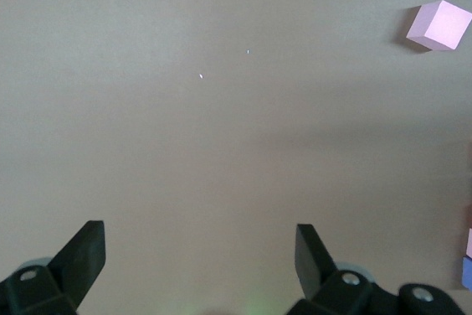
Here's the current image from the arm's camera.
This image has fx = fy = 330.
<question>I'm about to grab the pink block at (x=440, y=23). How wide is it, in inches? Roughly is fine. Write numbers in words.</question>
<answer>three inches</answer>
